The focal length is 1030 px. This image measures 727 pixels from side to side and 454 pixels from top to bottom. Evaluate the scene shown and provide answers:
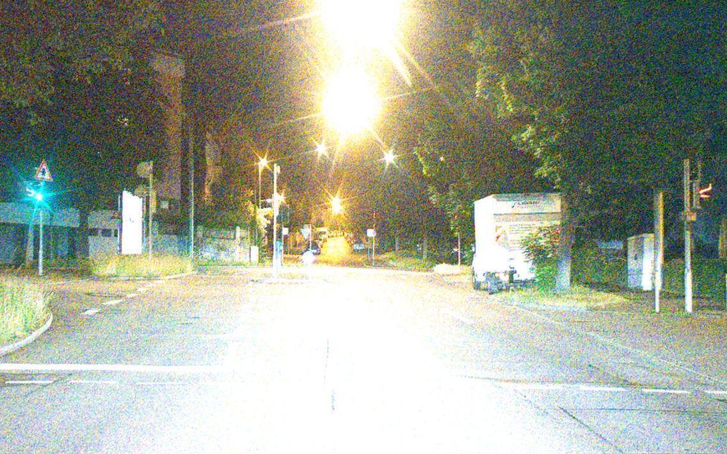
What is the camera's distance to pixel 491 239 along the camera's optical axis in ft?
108

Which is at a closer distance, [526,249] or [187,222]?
[526,249]

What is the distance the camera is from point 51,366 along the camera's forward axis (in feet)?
42.0

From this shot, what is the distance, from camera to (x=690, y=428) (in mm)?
8908

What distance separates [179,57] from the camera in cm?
7326

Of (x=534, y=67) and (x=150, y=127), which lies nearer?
(x=534, y=67)

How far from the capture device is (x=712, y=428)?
8928 millimetres

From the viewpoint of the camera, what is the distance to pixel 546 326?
20471 mm

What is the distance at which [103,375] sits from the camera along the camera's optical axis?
39.3 ft

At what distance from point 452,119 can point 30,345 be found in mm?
30623

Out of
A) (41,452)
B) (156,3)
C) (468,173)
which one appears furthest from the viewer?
(468,173)

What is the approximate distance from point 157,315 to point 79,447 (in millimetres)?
13829

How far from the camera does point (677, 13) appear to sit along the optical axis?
2435 cm

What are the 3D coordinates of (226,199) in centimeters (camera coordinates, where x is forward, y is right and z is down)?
(7578, -1007, -195)

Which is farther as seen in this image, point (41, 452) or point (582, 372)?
point (582, 372)

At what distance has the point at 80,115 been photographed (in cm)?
4923

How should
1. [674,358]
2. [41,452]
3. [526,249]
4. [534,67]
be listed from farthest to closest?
1. [526,249]
2. [534,67]
3. [674,358]
4. [41,452]

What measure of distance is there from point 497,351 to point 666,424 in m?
6.27

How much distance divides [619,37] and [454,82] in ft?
73.8

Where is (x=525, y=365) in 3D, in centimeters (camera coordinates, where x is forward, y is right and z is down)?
(1358, 214, 174)

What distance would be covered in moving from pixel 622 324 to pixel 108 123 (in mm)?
34421

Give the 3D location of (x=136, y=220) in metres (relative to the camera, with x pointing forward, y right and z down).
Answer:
(56.90, -12.55, -0.31)

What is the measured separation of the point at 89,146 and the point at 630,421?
42.0 metres
